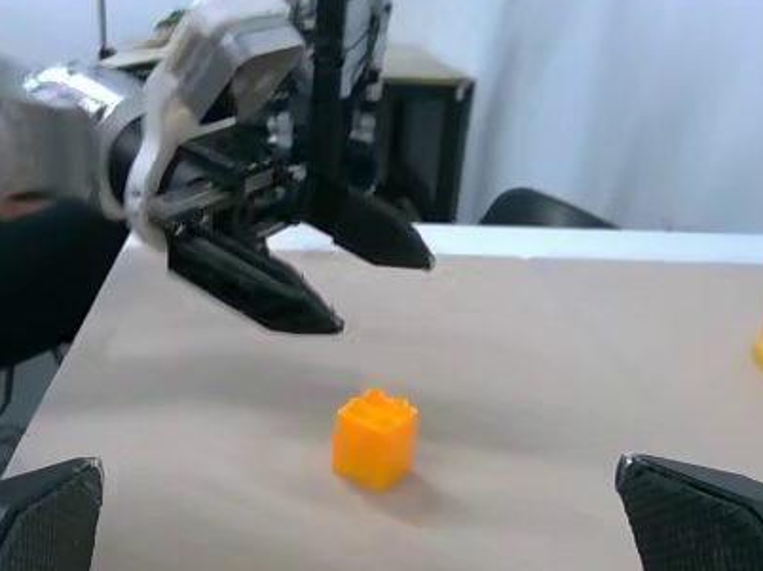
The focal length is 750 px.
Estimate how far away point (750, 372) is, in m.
0.534
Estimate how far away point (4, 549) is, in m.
0.071
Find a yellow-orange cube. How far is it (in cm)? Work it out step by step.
Position in the image: (378, 423)
Opposite edges: (364, 484), (385, 393)
Span in pixels = sqrt((385 - 364)^2 + (484 - 393)^2) = 93 px
Physical span ≈ 4.7 cm
Depth = focal length * physical span / span in pixels = 750 * 4.7 / 93 = 37.9 cm
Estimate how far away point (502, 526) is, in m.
0.356
